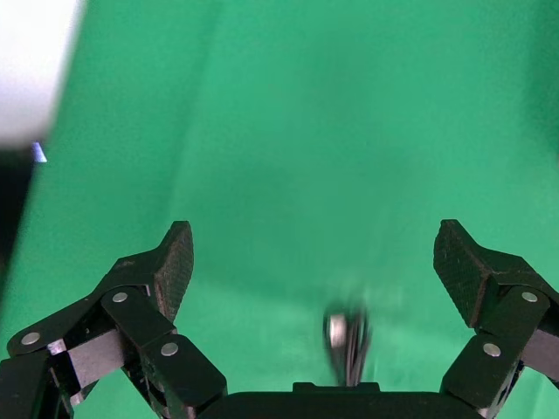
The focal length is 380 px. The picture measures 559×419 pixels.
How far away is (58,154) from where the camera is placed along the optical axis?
0.27m

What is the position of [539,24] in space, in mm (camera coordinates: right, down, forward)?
(218, -156, 311)

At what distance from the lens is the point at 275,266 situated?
29.6cm

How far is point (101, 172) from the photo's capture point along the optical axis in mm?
278

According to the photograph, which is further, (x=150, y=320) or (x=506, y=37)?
(x=506, y=37)

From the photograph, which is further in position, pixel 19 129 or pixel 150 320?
pixel 19 129

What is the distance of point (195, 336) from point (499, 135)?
0.29 m

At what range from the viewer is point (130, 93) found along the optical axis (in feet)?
0.91

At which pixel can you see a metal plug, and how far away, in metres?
[348, 335], 0.301 metres

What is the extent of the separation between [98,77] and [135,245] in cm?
12.4

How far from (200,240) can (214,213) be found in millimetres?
23

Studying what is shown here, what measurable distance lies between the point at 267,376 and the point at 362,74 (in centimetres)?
24.8

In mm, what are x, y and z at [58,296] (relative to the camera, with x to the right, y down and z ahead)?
(-158, 62, 275)

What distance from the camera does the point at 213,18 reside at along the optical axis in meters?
0.28

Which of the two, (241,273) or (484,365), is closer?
(484,365)

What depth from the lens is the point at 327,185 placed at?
296mm

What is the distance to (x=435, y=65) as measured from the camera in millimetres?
303

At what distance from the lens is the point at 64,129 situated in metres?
0.27
